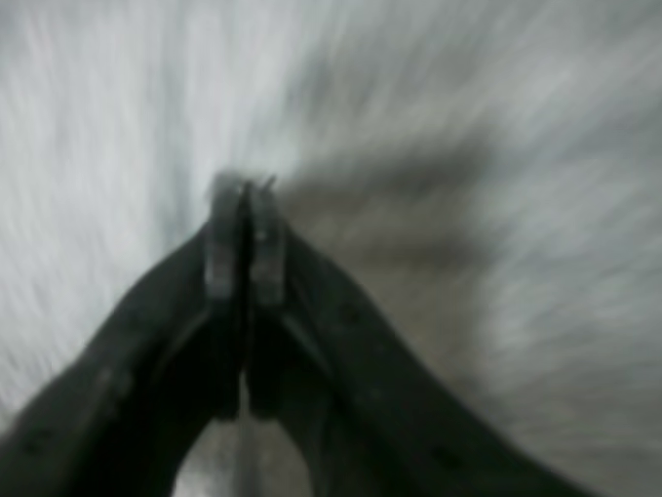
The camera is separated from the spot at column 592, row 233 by 14.1 centimeters.
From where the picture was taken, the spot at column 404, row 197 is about 13.8 centimeters away.
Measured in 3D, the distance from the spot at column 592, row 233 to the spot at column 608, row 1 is 5.3 centimeters.
